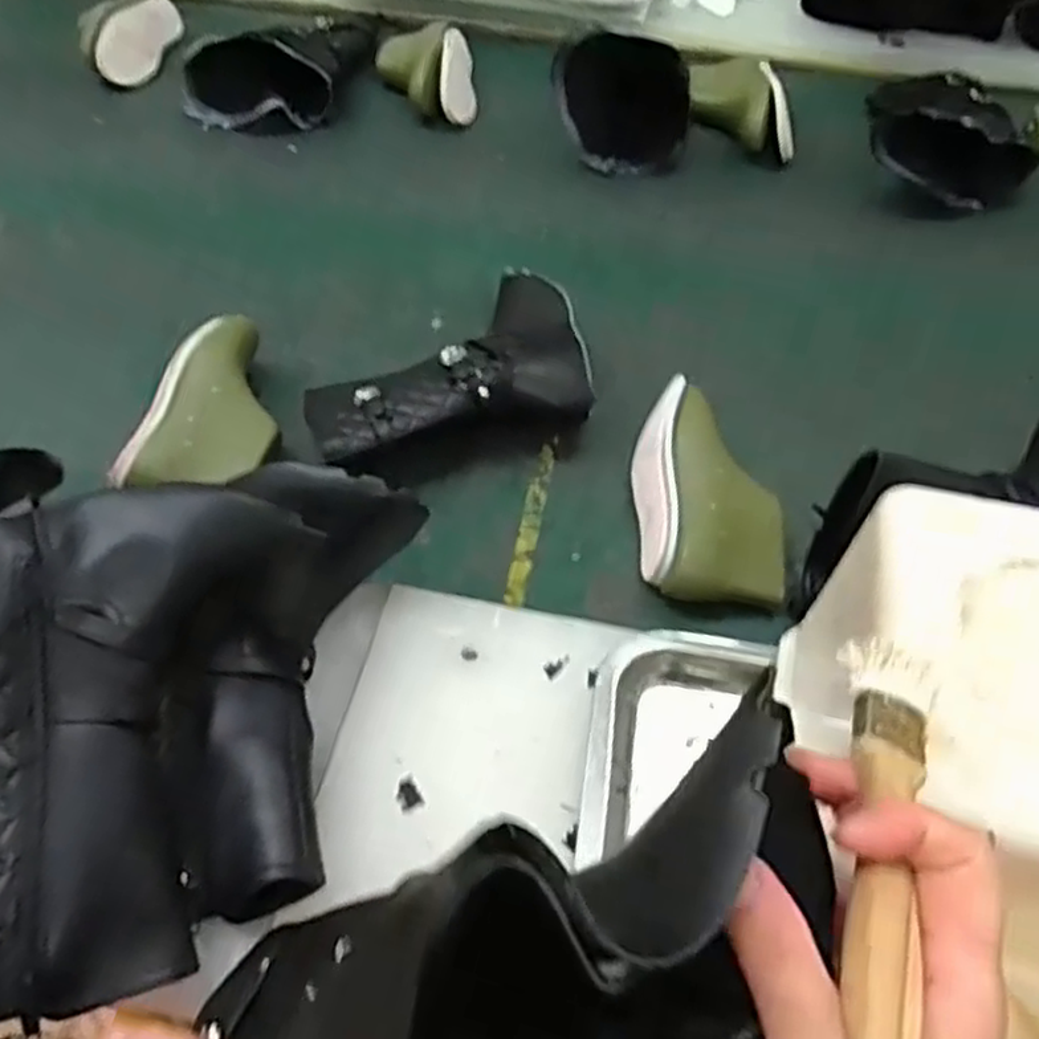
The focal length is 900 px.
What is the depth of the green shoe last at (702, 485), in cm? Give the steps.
Opposite edges: (683, 374), (708, 602)
Actual size ≈ 16.0 cm
Size in pixels = √((708 - 683)² + (602 - 374)²) = 229 px
Distance = focal length × actual size / size in pixels = 900 × 16.0 / 229 = 62.9 cm
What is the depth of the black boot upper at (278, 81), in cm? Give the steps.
Opposite edges: (183, 63), (363, 62)
Actual size ≈ 20.2 cm
Size in pixels = √((363 - 183)² + (63 - 62)²) = 180 px
Distance = focal length × actual size / size in pixels = 900 × 20.2 / 180 = 101.0 cm
